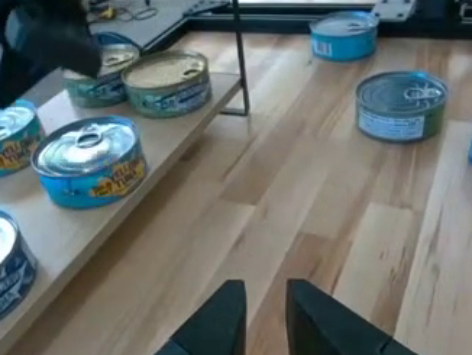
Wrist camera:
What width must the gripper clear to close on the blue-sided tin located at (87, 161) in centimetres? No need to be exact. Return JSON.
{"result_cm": 8}
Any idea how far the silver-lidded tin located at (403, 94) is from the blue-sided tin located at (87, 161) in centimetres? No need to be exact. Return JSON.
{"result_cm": 30}
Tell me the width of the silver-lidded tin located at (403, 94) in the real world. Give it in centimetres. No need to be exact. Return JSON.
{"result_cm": 8}
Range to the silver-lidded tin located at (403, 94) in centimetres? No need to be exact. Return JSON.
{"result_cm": 45}
